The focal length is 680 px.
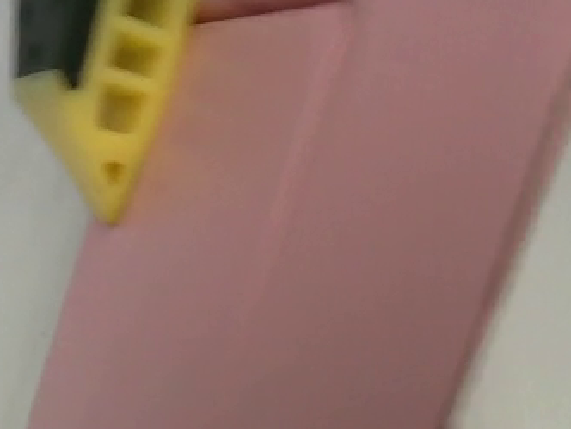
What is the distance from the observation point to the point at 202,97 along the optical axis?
0.144 meters

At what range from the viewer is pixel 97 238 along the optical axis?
17.2 cm

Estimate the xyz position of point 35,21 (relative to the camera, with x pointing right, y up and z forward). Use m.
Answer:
(-0.057, 0.043, 0.156)

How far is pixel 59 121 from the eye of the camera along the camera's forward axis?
5.97 inches

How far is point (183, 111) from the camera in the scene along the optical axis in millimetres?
150

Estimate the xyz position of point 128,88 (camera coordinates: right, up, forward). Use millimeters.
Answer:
(-36, 28, 156)

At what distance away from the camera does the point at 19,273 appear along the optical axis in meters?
0.410

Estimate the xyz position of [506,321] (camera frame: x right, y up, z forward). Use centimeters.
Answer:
(9.5, -4.6, 28.7)

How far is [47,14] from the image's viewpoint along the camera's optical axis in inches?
6.01

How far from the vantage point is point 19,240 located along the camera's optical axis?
16.85 inches

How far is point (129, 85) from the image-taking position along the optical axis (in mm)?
156

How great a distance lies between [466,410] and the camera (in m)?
0.271
